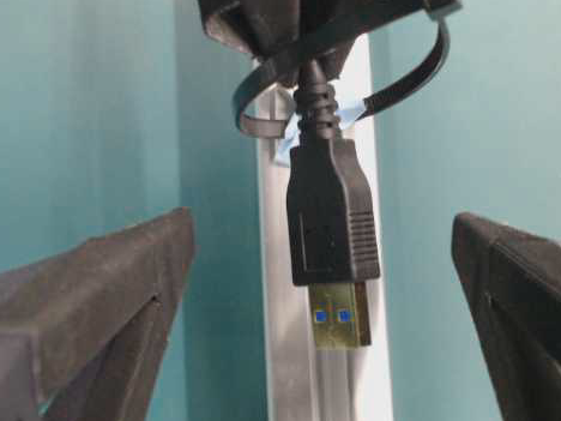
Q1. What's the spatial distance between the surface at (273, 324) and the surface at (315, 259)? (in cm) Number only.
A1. 4.5

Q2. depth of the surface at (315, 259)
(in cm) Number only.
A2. 14.6

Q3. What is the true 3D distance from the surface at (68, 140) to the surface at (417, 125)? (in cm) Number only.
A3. 10.0

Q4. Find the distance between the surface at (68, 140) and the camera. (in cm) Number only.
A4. 21.5

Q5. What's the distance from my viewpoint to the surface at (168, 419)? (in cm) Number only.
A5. 20.6

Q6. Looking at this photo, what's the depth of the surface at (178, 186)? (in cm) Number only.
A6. 21.5

